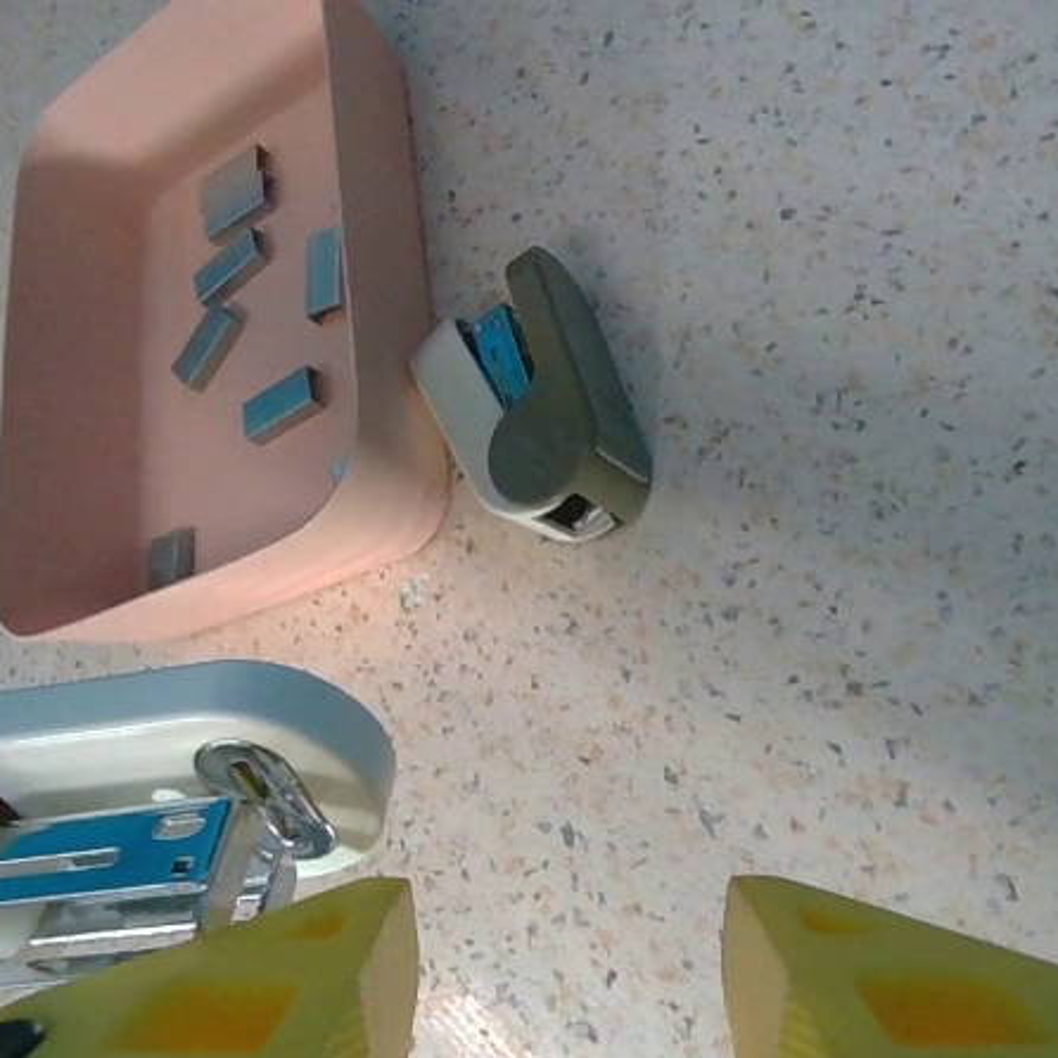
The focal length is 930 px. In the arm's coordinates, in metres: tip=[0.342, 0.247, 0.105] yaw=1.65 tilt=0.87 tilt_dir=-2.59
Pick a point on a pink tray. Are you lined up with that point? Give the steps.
Pink tray: at (119, 456)
Spot straight below the gripper: (805, 893)
Error right in the image ≈ -0.202 m
Error up in the image ≈ 0.128 m
Image right, in the arm's axes = (cos(yaw), sin(yaw)) = (cos(1.65), sin(1.65)) = (-0.079, 0.997)
Image up, in the arm's axes = (-sin(yaw), cos(yaw)) = (-0.997, -0.079)
Move = error right × image right + error up × image up = -0.202 × (-0.079, 0.997) + 0.128 × (-0.997, -0.079) = (-0.112, -0.212) m
Target = tip + move = (0.342, 0.247) + (-0.112, -0.212) = (0.230, 0.035) m
Length of the move = √((-0.112)² + (-0.212)²) = 0.240 m
Lined up (within 0.02 m)? 0.240 ≥ 0.02, so no
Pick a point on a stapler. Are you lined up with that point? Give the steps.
Stapler: at (520, 385)
Spot straight below the gripper: (805, 893)
Error right in the image ≈ -0.048 m
Error up in the image ≈ 0.106 m
Image right, in the arm's axes = (cos(yaw), sin(yaw)) = (cos(1.65), sin(1.65)) = (-0.079, 0.997)
Image up, in the arm's axes = (-sin(yaw), cos(yaw)) = (-0.997, -0.079)
Move = error right × image right + error up × image up = -0.048 × (-0.079, 0.997) + 0.106 × (-0.997, -0.079) = (-0.102, -0.056) m
Target = tip + move = (0.342, 0.247) + (-0.102, -0.056) = (0.240, 0.191) m
Length of the move = √((-0.102)² + (-0.056)²) = 0.116 m
Lined up (within 0.02 m)? 0.116 ≥ 0.02, so no
